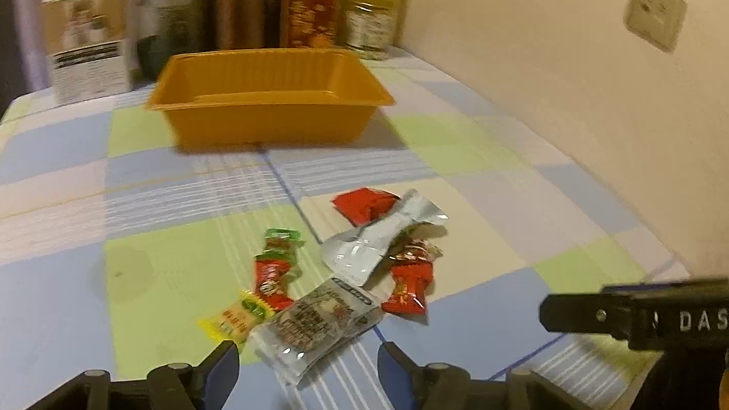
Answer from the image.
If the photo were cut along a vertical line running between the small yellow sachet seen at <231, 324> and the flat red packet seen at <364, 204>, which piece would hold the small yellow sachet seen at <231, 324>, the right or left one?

Left.

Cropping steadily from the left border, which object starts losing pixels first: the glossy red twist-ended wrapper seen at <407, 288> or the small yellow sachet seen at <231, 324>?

The small yellow sachet.

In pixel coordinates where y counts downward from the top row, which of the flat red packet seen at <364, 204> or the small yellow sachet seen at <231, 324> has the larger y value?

The small yellow sachet.

